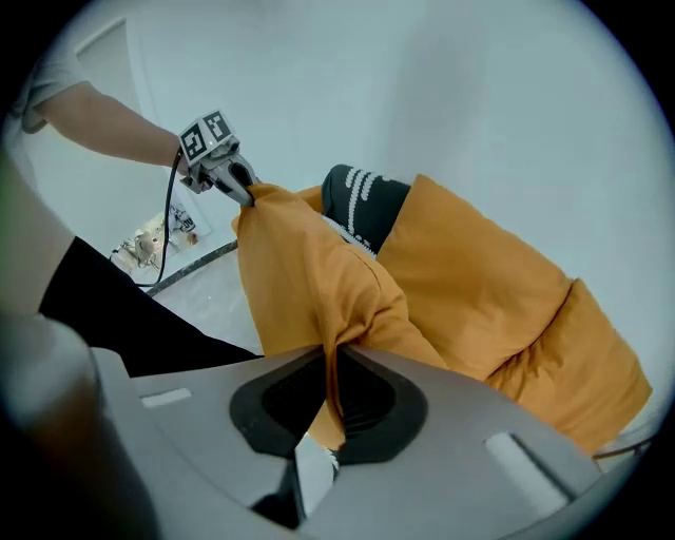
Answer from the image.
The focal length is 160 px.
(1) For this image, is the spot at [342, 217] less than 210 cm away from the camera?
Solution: yep
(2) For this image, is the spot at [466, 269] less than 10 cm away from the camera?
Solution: nope
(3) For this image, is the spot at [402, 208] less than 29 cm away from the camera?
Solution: nope
